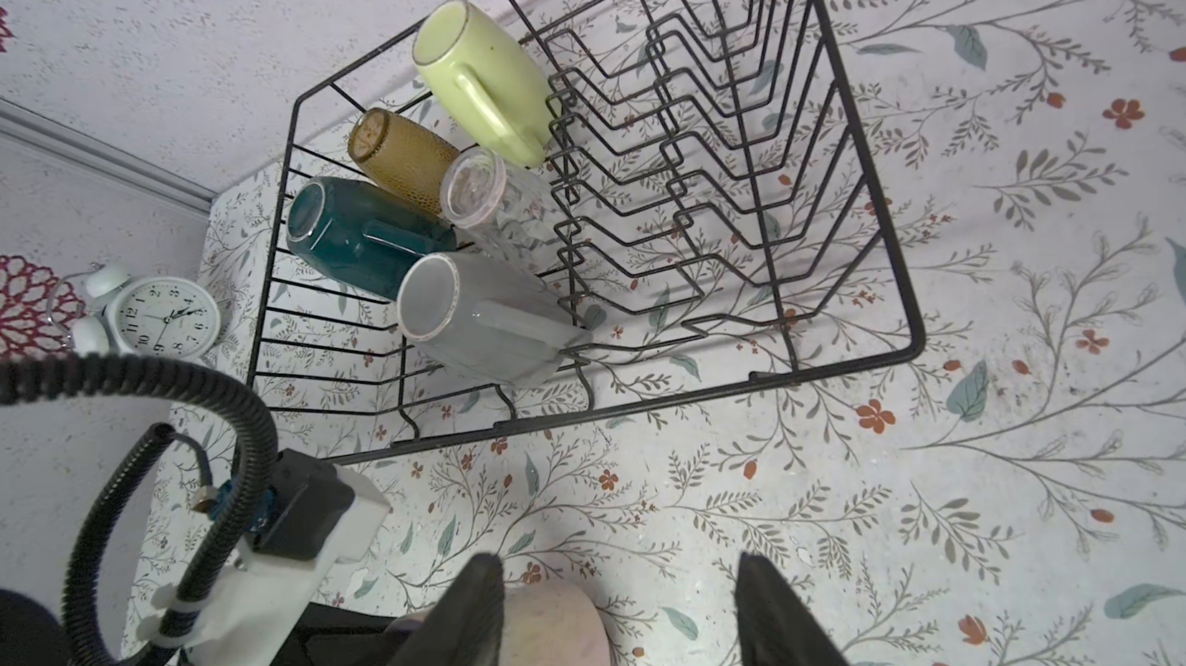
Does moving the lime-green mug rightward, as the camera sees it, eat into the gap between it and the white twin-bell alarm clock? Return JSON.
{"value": "no"}

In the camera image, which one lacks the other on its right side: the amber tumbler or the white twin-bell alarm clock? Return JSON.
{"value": "the amber tumbler"}

